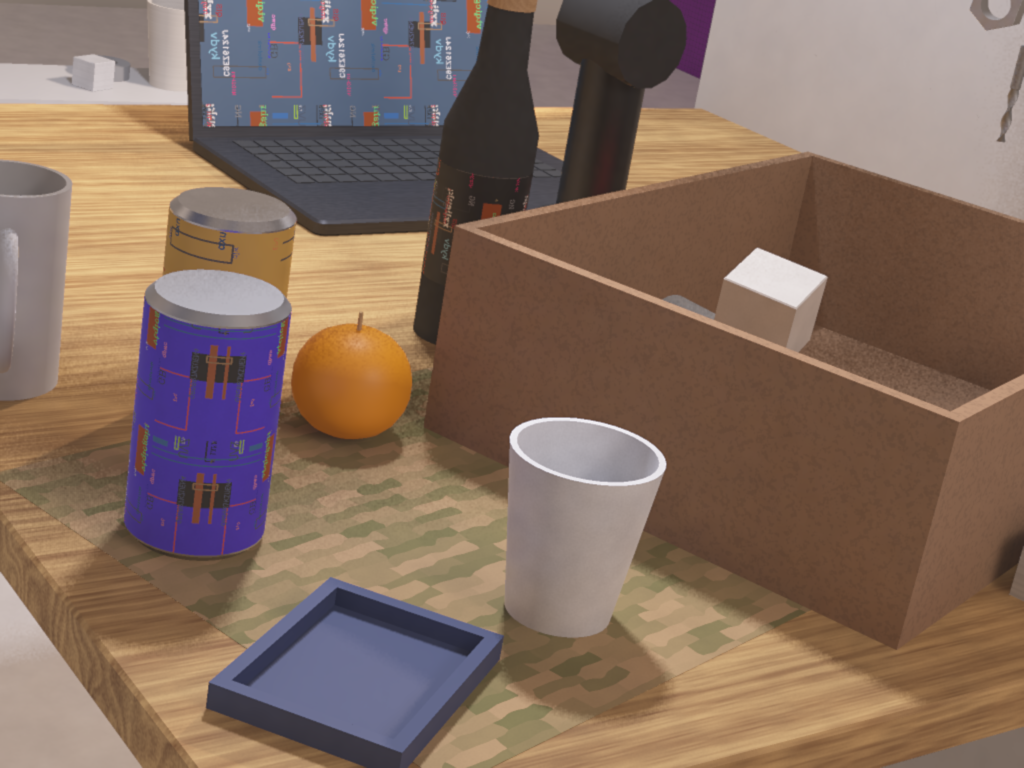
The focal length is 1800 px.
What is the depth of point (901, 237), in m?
1.243
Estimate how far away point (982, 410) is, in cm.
83.8
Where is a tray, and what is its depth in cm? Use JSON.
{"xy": [357, 675], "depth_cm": 75.5}
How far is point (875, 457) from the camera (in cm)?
84.7
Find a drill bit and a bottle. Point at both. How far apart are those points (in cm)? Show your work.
Drill bit: at (1013, 94), depth ≈ 146.3 cm
Bottle: at (482, 149), depth ≈ 109.3 cm
Difference across the image ≈ 43.6 cm
Depth difference = 146.3 - 109.3 = 37.0 cm
Straight-line distance = sqrt(difference across the image^2 + depth difference^2) = sqrt(43.6^2 + 37.0^2) = 57.2 cm
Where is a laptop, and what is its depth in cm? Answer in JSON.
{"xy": [335, 104], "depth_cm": 153.2}
